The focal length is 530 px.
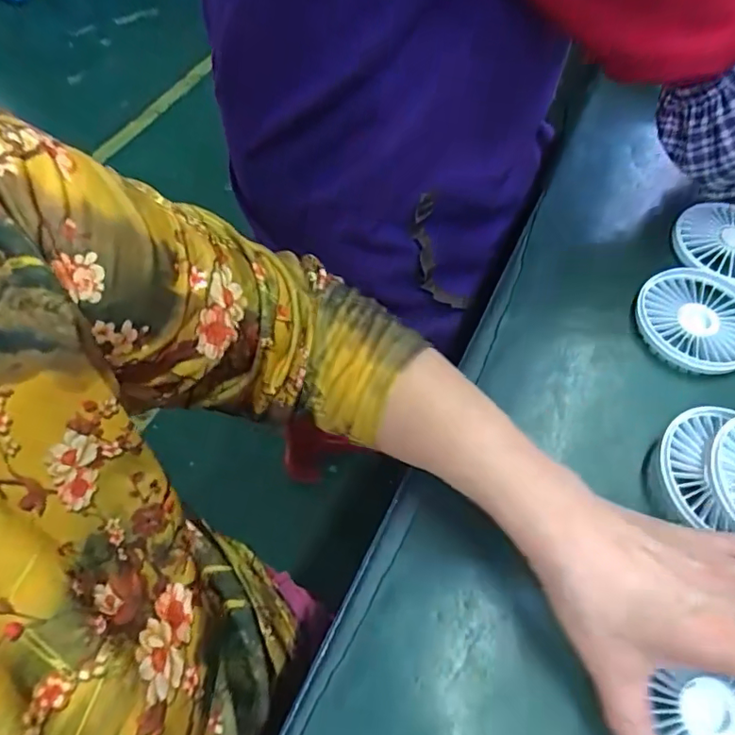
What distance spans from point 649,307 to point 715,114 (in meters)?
0.132

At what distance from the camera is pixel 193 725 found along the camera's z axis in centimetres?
22.5

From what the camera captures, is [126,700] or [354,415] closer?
[126,700]

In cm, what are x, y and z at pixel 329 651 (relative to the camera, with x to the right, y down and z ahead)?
(-1.9, 15.0, 27.8)

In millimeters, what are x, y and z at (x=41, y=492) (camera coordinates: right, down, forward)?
(-108, 43, 188)

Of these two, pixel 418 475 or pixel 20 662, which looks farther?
pixel 418 475

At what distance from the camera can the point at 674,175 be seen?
1.551ft

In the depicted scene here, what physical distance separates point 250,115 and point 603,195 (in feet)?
1.062

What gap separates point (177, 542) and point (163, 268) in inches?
4.58

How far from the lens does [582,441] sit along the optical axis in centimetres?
33.6

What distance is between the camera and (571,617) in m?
0.233

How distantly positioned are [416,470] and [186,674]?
0.154 metres

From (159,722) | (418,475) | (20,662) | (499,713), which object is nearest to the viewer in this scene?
(20,662)

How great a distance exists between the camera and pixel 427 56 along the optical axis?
0.366 meters

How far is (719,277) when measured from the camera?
39.0 cm

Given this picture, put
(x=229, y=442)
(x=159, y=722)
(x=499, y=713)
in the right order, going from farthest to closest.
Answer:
(x=229, y=442), (x=499, y=713), (x=159, y=722)

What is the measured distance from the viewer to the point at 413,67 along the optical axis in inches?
14.97

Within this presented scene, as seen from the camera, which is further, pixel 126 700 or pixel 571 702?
pixel 571 702

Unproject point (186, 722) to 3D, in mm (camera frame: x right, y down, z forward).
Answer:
(-73, 144, 218)

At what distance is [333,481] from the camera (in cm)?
107.1

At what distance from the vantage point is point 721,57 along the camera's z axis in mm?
309

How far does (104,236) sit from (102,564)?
12.0 centimetres

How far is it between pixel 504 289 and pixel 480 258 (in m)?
0.163
